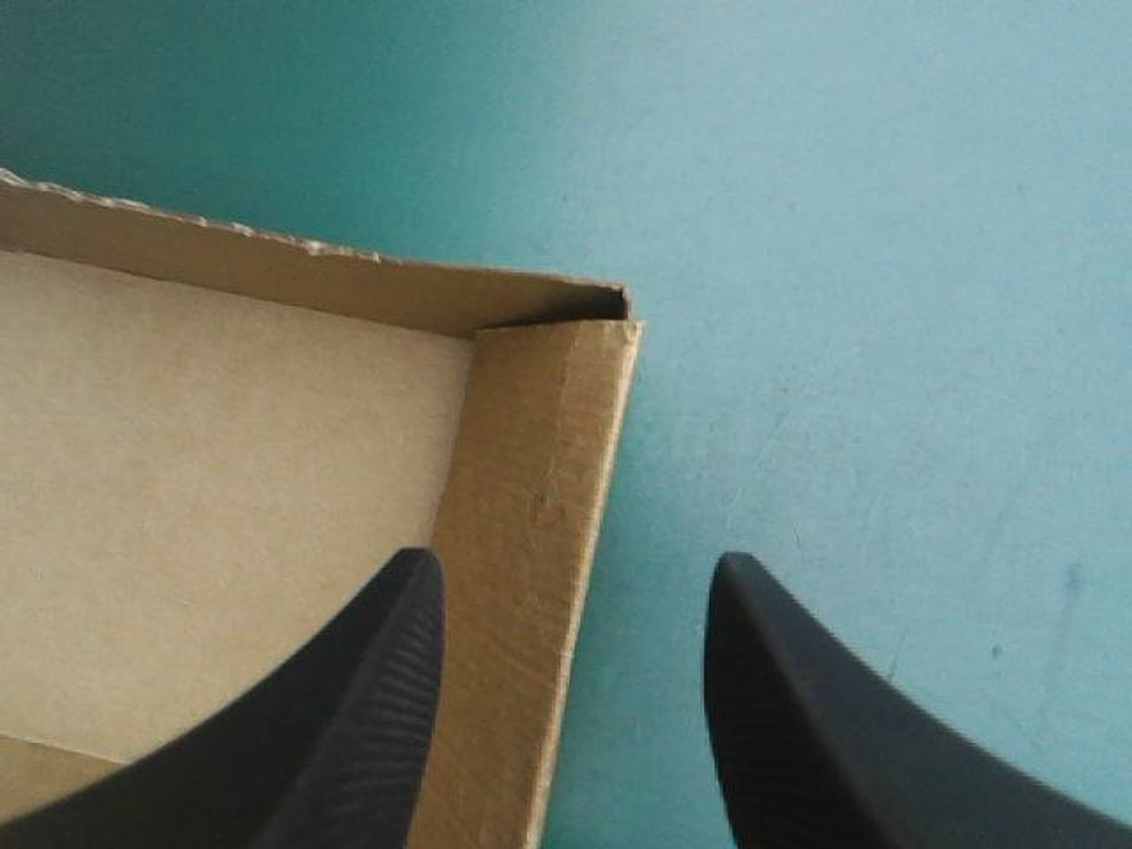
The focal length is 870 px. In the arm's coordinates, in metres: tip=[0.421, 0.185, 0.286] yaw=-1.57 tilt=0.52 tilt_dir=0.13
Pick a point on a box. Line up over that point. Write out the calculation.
Box: pixel (244, 414)
Spot straight below the gripper: (605, 554)
Offset right in the image: about -0.132 m
Offset up in the image: about 0.048 m
Image right, in the arm's axes = (cos(yaw), sin(yaw)) = (cos(-1.57), sin(-1.57)) = (0.001, -1.000)
Image up, in the arm's axes = (-sin(yaw), cos(yaw)) = (1.000, 0.001)
Move = offset right * image right + offset up * image up = -0.132 * (0.001, -1.000) + 0.048 * (1.000, 0.001) = (0.048, 0.132) m
Goal = tip + move = (0.421, 0.185) + (0.048, 0.132) = (0.469, 0.317) m
Length of the move = sqrt(0.048^2 + 0.132^2) = 0.140 m
Lined up before moving (within 0.02 m)? 0.140 >= 0.02, so no
